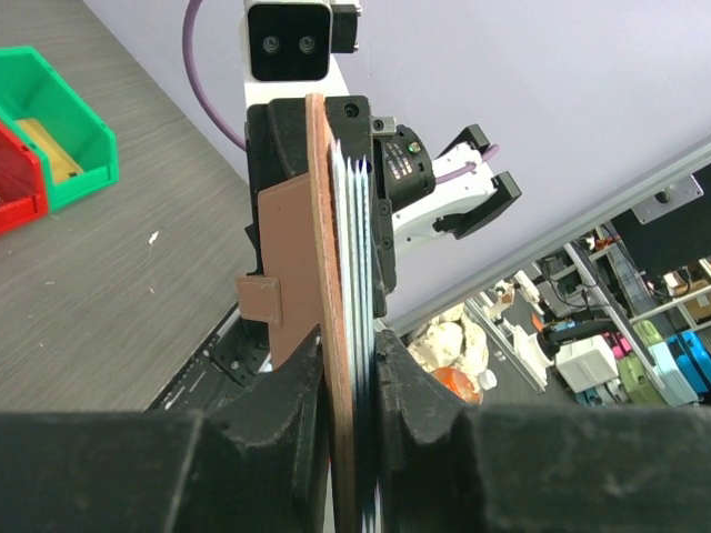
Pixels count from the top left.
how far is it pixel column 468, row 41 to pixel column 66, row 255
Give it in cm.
65.3 cm.
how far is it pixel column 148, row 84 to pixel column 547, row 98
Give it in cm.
68.8 cm.
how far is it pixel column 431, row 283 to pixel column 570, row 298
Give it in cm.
32.4 cm.
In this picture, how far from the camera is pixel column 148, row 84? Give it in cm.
85.9 cm.
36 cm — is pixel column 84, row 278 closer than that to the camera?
No.
